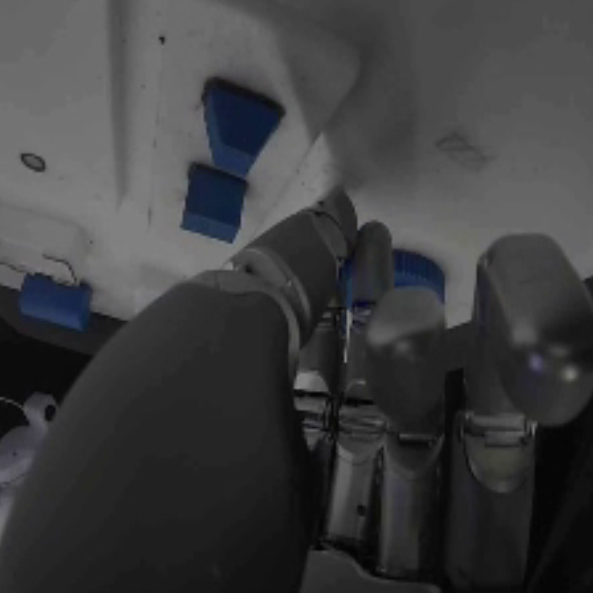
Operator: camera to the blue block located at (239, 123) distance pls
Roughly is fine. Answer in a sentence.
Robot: Relative to the camera, the blue block located at (239, 123) sits at a depth of 0.09m.
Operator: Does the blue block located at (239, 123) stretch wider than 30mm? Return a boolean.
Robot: False
